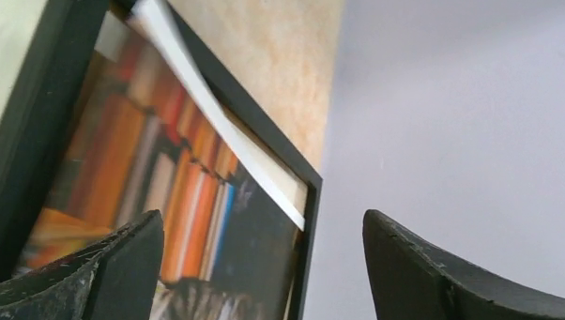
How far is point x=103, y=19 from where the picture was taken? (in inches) 8.0
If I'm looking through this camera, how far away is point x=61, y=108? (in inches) 7.2
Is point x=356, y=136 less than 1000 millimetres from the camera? yes
